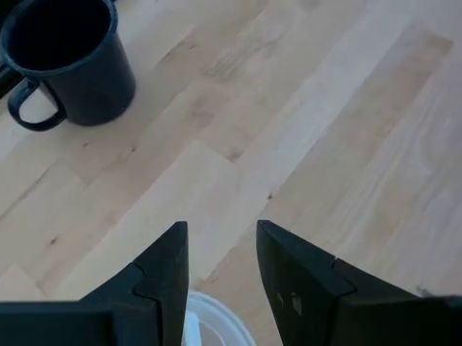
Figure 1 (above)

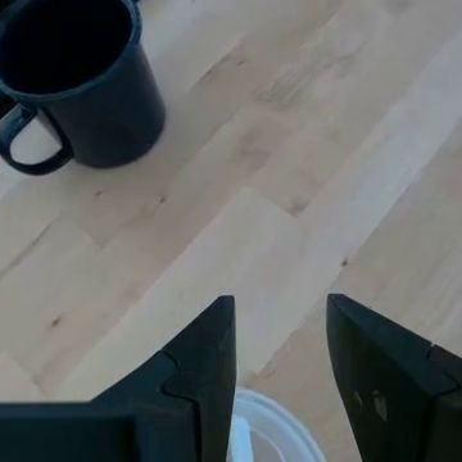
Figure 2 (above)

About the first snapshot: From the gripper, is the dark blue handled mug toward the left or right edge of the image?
left
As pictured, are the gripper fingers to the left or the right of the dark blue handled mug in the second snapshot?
right
